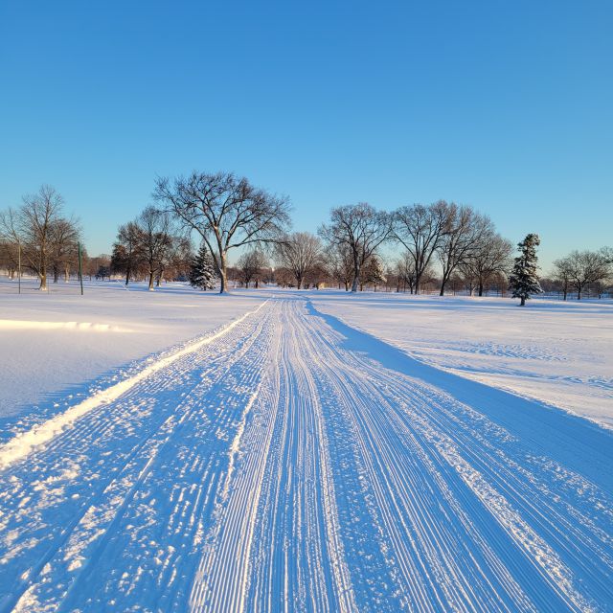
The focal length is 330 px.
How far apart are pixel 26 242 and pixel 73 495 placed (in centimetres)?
4711

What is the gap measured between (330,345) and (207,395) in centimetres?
500

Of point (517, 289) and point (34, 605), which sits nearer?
point (34, 605)

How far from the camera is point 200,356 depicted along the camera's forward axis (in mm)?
7312

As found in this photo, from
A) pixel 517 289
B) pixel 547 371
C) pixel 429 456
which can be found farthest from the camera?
pixel 517 289

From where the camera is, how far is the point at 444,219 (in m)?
44.3

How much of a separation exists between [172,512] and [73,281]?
8594 centimetres

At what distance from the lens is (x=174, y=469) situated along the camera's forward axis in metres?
2.95

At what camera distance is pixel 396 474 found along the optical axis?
9.82 feet

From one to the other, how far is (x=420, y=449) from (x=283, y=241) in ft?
102

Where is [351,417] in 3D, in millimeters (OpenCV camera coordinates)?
(593, 1442, 4266)

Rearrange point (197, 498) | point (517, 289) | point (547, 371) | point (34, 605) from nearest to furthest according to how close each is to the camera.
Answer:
point (34, 605) → point (197, 498) → point (547, 371) → point (517, 289)

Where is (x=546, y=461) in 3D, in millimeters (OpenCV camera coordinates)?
(2399, 1547, 3273)

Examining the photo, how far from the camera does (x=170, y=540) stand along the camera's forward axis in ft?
7.07

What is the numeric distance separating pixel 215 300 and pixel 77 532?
88.1 feet

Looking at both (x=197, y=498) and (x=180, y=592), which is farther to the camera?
(x=197, y=498)

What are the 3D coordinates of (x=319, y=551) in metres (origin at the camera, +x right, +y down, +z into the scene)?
(0.08, 1.56, 2.09)

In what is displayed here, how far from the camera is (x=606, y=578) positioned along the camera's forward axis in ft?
6.46

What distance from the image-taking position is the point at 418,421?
13.7 ft

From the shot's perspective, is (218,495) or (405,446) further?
(405,446)

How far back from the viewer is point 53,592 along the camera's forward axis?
5.76 ft

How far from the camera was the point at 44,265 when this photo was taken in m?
36.7

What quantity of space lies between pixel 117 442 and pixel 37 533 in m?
1.26
